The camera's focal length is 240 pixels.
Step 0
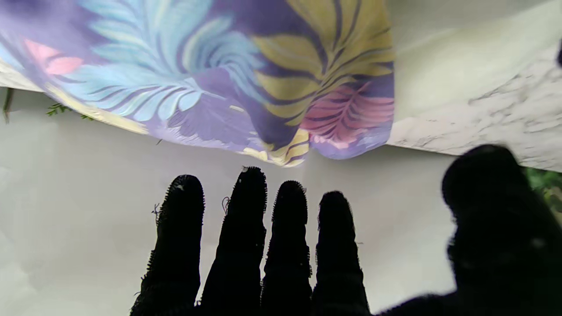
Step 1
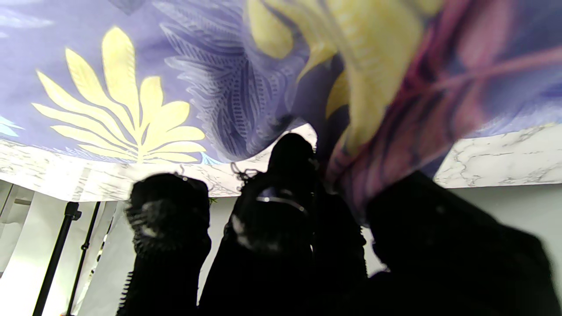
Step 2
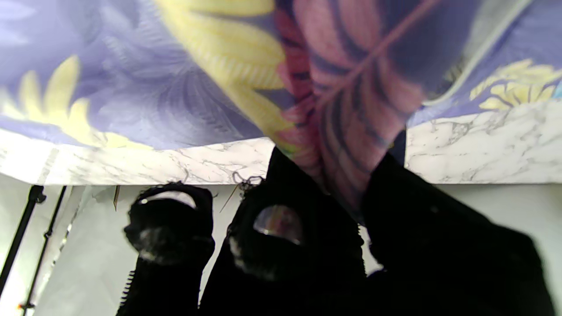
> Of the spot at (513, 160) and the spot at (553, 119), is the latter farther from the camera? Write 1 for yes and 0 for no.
0
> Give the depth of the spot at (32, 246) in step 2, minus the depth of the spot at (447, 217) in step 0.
722 millimeters.
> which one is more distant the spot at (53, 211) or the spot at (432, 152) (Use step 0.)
The spot at (432, 152).
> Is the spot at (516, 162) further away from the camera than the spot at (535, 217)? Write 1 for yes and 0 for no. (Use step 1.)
0
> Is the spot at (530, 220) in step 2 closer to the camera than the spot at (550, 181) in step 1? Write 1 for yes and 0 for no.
0
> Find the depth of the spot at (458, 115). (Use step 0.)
360 millimeters.
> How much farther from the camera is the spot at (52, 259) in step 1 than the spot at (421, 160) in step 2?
162 millimeters.
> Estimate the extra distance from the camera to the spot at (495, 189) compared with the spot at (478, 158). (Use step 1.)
117 millimeters.
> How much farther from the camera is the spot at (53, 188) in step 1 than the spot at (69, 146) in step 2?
102 millimeters.
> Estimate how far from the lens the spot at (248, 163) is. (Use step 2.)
442 millimeters.
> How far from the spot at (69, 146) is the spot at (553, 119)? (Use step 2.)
710 millimeters.
